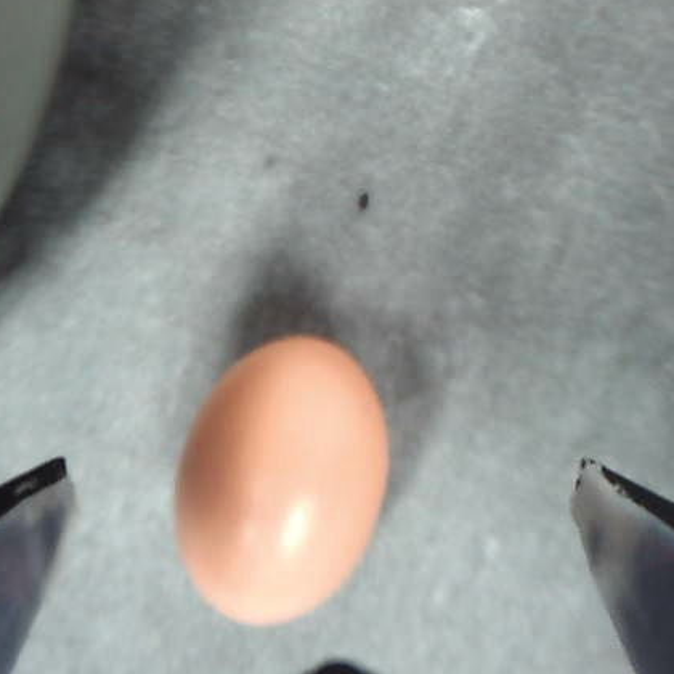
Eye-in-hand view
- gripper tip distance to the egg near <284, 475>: 0.4 in
